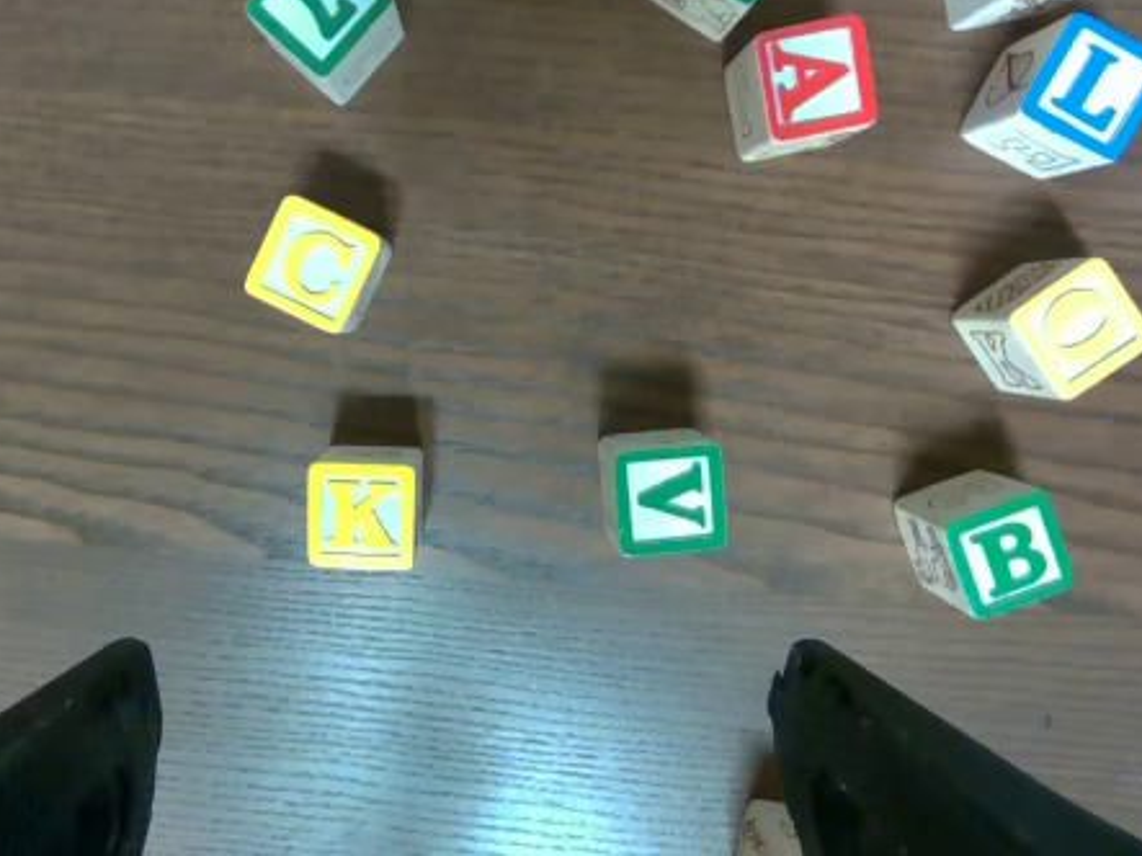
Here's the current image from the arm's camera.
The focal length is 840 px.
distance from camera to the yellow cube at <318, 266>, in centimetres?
It's roughly 23 centimetres from the lens.

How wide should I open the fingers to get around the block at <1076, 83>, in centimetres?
Maybe 4 centimetres.

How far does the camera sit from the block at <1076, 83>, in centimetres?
Somewhere near 22 centimetres.

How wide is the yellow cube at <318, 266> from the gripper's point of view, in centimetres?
Close to 3 centimetres.

